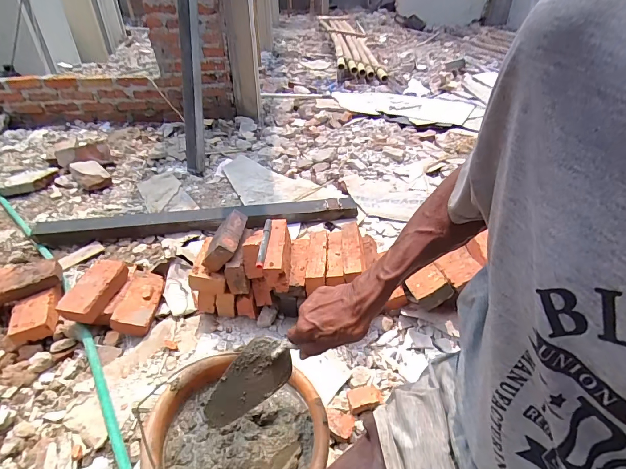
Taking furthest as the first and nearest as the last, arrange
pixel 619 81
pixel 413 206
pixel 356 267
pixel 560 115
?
1. pixel 413 206
2. pixel 356 267
3. pixel 560 115
4. pixel 619 81

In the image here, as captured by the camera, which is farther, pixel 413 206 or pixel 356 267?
pixel 413 206

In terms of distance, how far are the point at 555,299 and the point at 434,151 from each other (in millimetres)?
1612

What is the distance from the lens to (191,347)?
0.792 metres

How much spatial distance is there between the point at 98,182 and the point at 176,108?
0.809 m

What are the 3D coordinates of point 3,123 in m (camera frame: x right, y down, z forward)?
(-1.800, -0.644, 2.077)

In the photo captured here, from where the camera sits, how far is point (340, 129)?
195.9 centimetres

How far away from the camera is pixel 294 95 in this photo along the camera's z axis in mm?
2677

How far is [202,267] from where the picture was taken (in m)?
0.784

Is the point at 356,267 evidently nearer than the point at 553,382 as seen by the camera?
No

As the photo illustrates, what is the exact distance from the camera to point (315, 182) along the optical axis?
56.47 inches

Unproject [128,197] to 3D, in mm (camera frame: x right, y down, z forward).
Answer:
(-711, -144, 1378)

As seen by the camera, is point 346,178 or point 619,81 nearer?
point 619,81

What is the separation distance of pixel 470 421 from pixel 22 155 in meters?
2.112

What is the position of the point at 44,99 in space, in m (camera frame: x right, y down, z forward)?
(-1.508, -0.760, 2.006)

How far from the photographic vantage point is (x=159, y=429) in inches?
20.05

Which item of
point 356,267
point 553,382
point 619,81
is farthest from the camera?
point 356,267

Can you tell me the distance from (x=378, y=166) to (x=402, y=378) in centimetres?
96.8

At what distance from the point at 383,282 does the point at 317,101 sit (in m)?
2.300

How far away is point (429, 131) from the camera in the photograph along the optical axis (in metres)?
1.928

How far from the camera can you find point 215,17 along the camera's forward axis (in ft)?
5.841

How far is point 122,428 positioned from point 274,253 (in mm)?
428

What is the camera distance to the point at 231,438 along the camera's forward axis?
51.7 centimetres
